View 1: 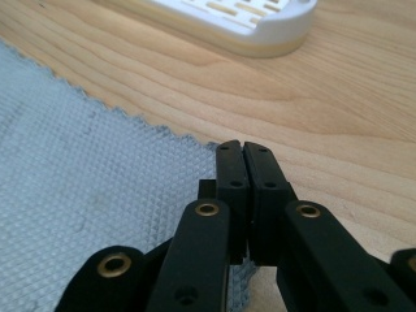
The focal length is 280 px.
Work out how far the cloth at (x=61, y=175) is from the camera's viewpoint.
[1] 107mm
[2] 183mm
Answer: 1
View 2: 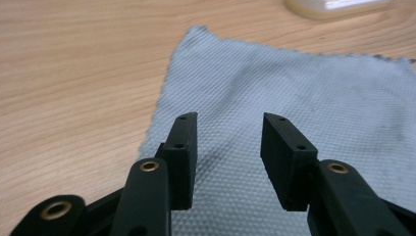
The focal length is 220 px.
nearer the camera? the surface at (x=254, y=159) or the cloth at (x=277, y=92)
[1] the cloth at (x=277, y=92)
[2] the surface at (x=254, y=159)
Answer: 2
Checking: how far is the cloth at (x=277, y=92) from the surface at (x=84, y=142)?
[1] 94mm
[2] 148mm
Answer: 2
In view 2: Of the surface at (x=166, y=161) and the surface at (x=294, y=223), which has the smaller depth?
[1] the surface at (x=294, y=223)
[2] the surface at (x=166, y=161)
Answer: 2
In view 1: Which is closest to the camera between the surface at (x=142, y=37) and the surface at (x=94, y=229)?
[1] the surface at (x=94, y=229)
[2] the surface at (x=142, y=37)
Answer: 1
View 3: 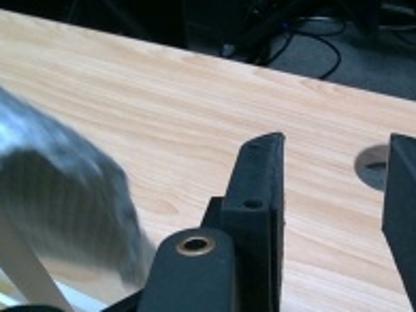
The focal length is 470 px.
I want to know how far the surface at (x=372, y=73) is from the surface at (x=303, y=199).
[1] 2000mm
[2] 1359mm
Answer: 2
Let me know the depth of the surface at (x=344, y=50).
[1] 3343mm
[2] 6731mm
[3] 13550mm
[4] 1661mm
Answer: 4
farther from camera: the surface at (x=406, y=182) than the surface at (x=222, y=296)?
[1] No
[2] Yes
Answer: 2
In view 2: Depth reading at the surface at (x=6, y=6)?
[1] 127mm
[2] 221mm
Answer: 2
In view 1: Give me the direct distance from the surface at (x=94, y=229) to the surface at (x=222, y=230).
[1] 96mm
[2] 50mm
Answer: 2
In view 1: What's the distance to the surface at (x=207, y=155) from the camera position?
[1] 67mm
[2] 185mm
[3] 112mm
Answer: 3
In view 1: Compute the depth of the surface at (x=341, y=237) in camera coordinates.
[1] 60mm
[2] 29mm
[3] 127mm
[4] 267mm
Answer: 1
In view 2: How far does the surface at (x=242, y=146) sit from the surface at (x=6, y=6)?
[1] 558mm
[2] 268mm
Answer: 2
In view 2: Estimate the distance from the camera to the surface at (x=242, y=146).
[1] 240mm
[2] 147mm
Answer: 2
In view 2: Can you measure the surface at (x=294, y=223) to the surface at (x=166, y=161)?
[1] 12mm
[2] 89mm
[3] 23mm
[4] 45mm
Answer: 2
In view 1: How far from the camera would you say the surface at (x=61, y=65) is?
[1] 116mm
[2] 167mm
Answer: 2
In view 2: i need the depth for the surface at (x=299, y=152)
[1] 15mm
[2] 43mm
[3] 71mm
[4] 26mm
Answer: 3
